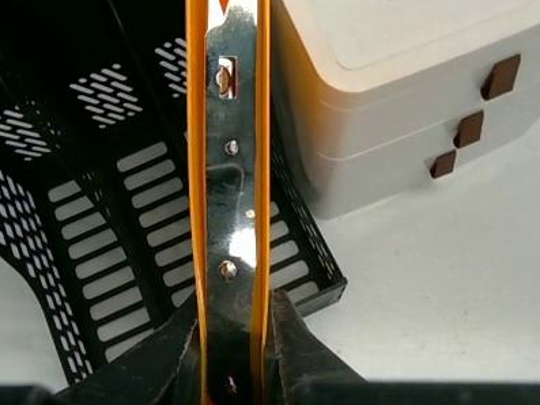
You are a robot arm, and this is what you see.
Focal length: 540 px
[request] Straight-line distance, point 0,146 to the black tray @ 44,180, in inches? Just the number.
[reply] 3.3
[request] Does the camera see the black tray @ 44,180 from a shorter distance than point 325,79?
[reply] nope
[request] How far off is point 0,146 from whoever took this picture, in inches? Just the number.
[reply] 19.7
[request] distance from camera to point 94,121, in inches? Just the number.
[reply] 21.1
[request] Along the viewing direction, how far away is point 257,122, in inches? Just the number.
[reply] 4.2
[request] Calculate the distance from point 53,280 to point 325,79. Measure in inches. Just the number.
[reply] 13.4
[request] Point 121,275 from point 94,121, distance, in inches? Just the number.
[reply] 6.2
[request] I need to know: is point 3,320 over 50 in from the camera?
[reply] nope
